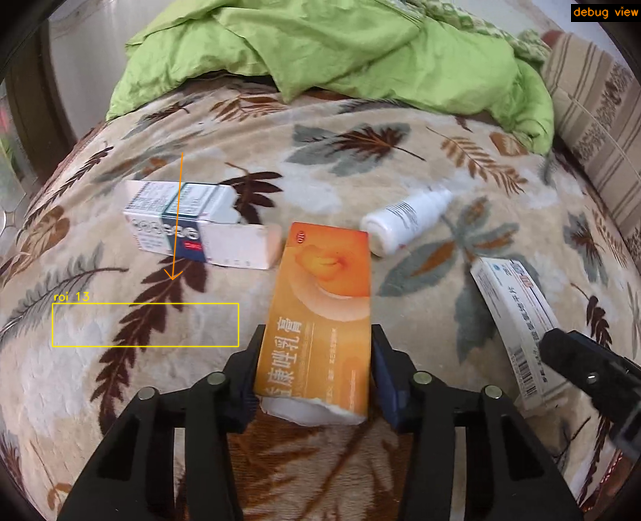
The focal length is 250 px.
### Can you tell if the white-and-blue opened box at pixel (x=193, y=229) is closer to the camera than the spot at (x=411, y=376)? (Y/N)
N

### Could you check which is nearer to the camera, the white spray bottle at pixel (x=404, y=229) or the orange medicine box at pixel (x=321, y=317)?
From the camera's viewpoint, the closer of the white spray bottle at pixel (x=404, y=229) and the orange medicine box at pixel (x=321, y=317) is the orange medicine box.

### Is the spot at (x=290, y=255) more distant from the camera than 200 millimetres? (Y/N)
N

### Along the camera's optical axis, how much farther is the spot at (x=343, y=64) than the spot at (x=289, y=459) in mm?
The difference in camera distance, the spot at (x=343, y=64) minus the spot at (x=289, y=459), is 222 millimetres.

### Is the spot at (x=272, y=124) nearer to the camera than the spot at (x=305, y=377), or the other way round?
The spot at (x=305, y=377) and the spot at (x=272, y=124) differ in depth, and the closer of them is the spot at (x=305, y=377).

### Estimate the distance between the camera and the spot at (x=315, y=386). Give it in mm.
Looking through the camera, the spot at (x=315, y=386) is about 85 millimetres away.

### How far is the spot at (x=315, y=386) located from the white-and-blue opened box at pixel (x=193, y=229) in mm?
Straight-line distance, the spot at (x=315, y=386) to the white-and-blue opened box at pixel (x=193, y=229): 109 millimetres.

